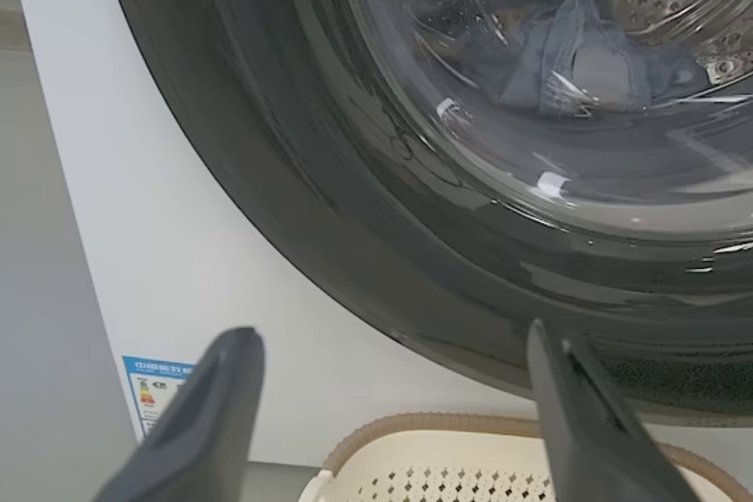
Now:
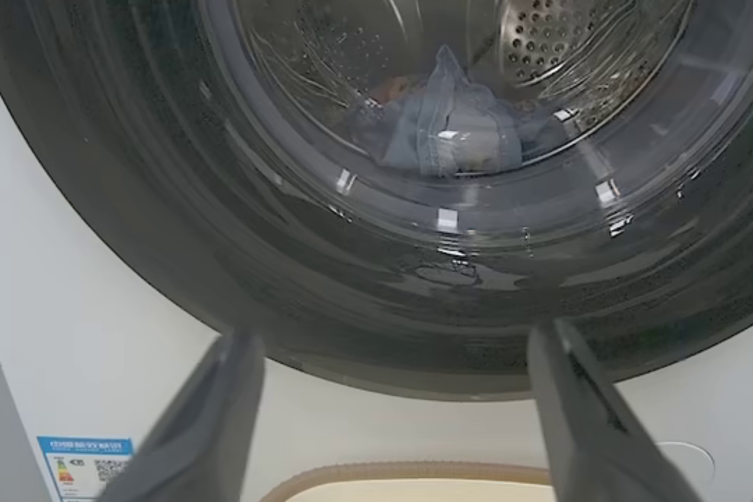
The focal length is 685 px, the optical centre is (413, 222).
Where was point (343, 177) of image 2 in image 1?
[454, 122]
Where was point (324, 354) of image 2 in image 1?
[422, 302]
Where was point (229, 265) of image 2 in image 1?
[334, 201]
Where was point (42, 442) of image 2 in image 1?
[127, 362]
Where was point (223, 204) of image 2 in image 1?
[334, 135]
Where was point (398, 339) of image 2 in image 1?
[502, 293]
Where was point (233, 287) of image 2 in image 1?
[336, 225]
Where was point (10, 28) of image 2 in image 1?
out of view
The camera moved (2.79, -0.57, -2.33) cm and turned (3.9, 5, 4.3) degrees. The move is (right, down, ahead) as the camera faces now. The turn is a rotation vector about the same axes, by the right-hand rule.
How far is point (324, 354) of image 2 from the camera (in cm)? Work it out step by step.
Match in image 1: (422, 302)
Lens distortion: small
Corrected for the turn = (422, 302) rotated by (-3.9, -5, -4.3) degrees = (370, 351)
Shift in x = 370 − 324 = 46 px
Pixels from centre = 370 − 413 = -43 px
Depth = (focal length × move right − pixels from centre × move ahead) ÷ shift = (685 × 2.79 − (-43) × (-2.33)) ÷ 46 = (1911.15 − 100.19) ÷ 46 = 1810.96 ÷ 46 = 39.4 cm
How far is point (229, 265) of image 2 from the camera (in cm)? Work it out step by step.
Match in image 1: (334, 201)
Lens distortion: small
Corrected for the turn = (334, 201) rotated by (-3.9, -5, -4.3) degrees = (273, 256)
Shift in x = 273 − 229 = 44 px
Pixels from centre = 273 − 413 = -140 px
Depth = (focal length × move right − pixels from centre × move ahead) ÷ shift = (685 × 2.79 − (-140) × (-2.33)) ÷ 44 = (1911.15 − 326.2) ÷ 44 = 1584.95 ÷ 44 = 36.0 cm
